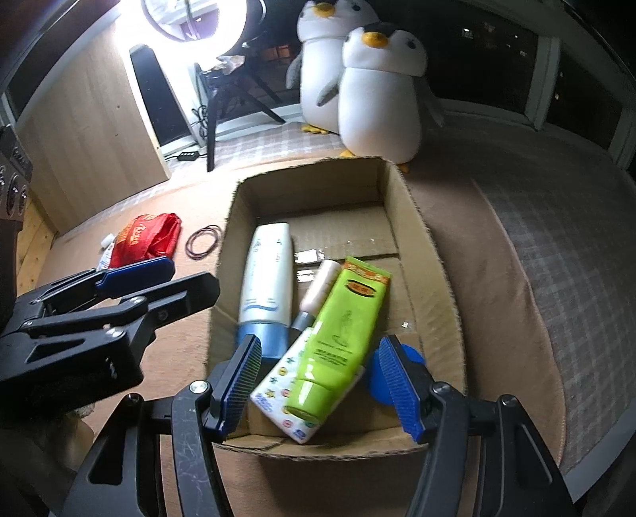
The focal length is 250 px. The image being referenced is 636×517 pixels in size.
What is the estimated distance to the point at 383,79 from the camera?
0.207 m

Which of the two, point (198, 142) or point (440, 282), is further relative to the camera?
point (198, 142)

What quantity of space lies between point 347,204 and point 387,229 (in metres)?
0.060

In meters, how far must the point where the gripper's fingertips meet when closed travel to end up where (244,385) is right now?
0.052

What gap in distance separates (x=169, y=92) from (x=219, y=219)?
1.287ft

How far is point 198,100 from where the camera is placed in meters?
0.380

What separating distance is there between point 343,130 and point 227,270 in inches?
9.58

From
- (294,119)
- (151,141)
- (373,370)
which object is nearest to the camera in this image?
(373,370)

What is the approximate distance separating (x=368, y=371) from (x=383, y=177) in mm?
200

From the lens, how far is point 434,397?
7.0 cm

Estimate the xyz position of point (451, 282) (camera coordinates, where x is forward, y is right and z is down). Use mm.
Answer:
(224, 134, 7)

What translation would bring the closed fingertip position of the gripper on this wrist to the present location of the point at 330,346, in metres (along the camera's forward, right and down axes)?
(0.037, 0.007, 0.013)

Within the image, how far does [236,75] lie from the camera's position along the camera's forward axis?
33.2cm

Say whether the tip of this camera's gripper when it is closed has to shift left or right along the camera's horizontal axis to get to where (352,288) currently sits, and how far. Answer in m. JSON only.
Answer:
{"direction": "right", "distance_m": 0.027}

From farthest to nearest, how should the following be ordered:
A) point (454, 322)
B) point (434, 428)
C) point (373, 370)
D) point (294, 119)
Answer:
point (294, 119) > point (373, 370) > point (454, 322) > point (434, 428)

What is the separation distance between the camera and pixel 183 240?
0.309m

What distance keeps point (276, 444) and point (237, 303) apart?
12.5 cm

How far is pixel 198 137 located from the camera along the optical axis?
44.2cm

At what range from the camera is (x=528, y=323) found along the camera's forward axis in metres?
0.185

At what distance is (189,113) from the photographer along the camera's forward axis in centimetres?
38.3

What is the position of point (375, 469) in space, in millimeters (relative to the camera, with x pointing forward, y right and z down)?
(152, 46, 158)

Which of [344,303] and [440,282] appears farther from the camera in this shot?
[344,303]

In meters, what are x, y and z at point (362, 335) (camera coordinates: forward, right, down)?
(0.176, 0.032, 0.044)

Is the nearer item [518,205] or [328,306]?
[328,306]

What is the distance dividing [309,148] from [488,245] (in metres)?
0.317

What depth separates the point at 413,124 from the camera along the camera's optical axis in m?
0.248

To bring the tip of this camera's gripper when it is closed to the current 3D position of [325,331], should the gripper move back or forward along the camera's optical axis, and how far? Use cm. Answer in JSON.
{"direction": "forward", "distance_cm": 4.8}
